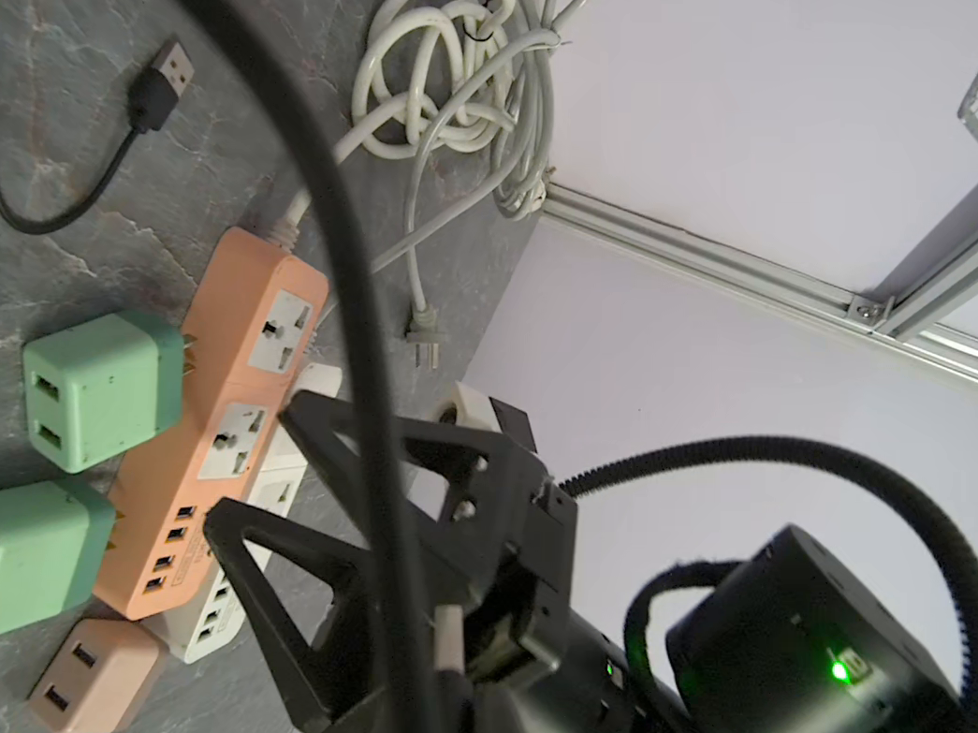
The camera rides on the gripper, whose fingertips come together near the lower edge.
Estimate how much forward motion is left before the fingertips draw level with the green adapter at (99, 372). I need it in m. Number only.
0.122
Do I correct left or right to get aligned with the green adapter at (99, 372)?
left
